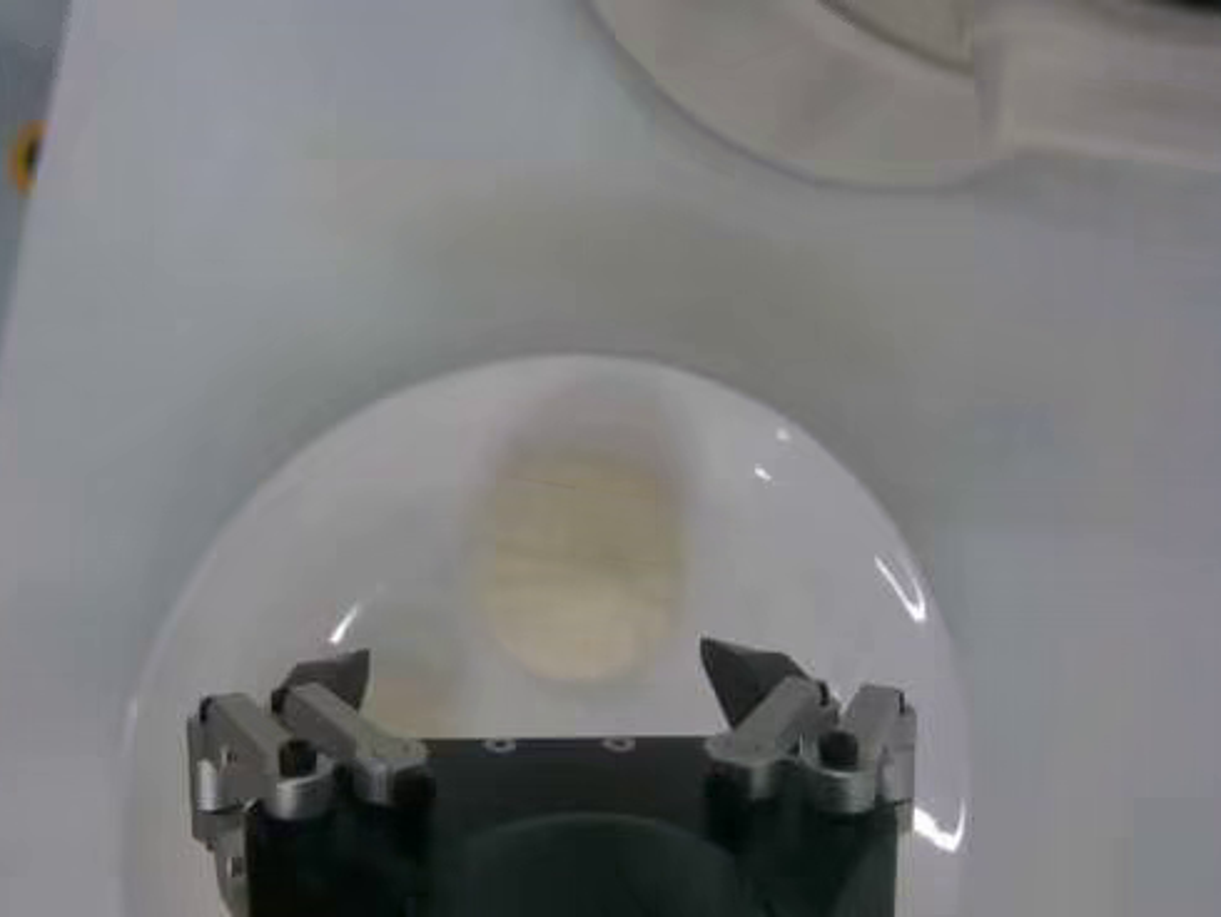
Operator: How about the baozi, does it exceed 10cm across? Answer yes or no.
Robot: no
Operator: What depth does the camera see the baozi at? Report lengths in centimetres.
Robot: Approximately 31.2cm.
